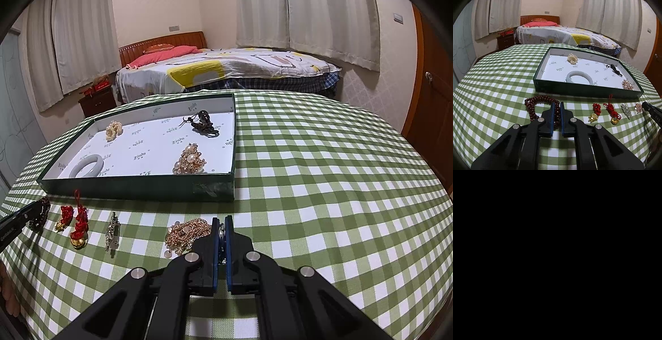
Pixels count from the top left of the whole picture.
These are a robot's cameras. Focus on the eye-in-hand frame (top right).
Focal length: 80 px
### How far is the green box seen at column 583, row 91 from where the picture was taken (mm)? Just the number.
154

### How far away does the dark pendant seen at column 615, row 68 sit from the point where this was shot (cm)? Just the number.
27.5

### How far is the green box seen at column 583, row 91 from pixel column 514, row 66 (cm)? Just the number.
22.6

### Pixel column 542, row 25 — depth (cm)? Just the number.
158.5

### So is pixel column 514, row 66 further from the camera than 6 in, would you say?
Yes

